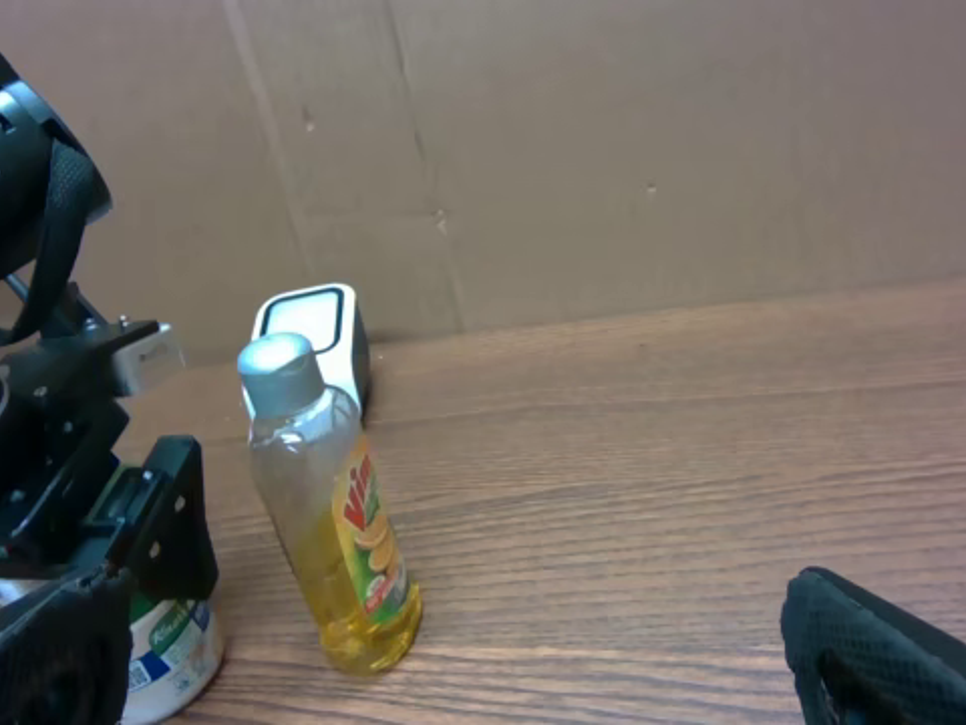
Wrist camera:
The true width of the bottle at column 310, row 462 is 5 centimeters.
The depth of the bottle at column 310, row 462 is 26 centimeters.
